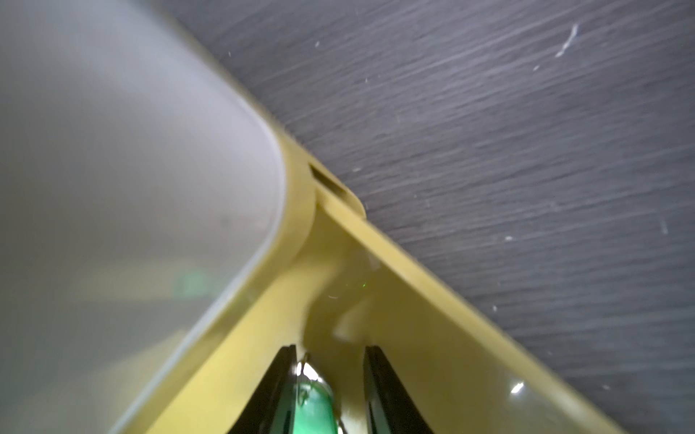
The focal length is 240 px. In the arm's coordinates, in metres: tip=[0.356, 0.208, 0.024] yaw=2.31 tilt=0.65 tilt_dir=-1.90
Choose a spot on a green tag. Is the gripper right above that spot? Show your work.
Green tag: pixel (314, 409)
Where the gripper would land: (342, 351)
Offset right in the picture ≈ -0.010 m
Offset up in the picture ≈ -0.020 m
Picture right, in the arm's axes = (cos(yaw), sin(yaw)) = (cos(2.31), sin(2.31)) = (-0.674, 0.739)
Picture up, in the arm's axes = (-sin(yaw), cos(yaw)) = (-0.739, -0.674)
Move = offset right * picture right + offset up * picture up = -0.010 * (-0.674, 0.739) + (-0.020) * (-0.739, -0.674) = (0.022, 0.006) m
Goal = tip + move = (0.356, 0.208) + (0.022, 0.006) = (0.378, 0.214) m
Distance to move = sqrt(0.022^2 + 0.006^2) = 0.023 m
Lined up (within 0.02 m)? 0.023 >= 0.02, so no
